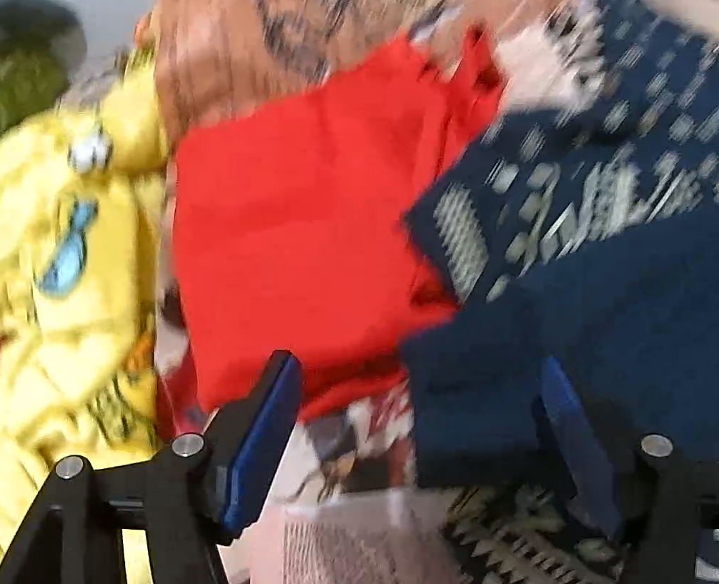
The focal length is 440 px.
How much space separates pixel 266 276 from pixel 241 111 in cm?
18.7

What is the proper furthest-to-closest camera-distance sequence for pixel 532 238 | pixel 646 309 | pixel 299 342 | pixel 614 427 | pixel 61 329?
pixel 61 329, pixel 299 342, pixel 532 238, pixel 646 309, pixel 614 427

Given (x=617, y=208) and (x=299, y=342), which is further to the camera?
(x=299, y=342)

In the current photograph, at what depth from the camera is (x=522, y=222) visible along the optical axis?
0.545ft

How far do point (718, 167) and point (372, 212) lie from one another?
171mm

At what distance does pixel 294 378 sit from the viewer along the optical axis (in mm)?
106

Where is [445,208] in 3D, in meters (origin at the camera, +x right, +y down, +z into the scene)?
(0.037, -0.036, 0.184)

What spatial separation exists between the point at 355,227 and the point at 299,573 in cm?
17.6

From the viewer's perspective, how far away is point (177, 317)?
0.270 meters

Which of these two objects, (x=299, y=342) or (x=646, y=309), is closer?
(x=646, y=309)

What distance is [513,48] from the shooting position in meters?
0.273

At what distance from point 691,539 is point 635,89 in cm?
20.5

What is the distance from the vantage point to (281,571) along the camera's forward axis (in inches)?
7.34

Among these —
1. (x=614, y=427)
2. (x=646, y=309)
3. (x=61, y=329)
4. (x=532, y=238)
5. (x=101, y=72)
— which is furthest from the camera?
(x=101, y=72)

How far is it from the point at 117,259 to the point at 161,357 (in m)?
0.070

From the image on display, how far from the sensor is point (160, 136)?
0.316 m

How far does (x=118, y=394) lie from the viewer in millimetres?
239

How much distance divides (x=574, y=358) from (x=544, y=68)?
0.706 ft

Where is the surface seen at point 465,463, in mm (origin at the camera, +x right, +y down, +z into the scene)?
(37, 63, 148)

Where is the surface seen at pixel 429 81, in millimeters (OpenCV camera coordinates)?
(38, -120, 227)

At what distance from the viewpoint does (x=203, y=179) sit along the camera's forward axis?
26.2 cm

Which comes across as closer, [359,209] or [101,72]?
[359,209]

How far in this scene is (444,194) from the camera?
0.186 m
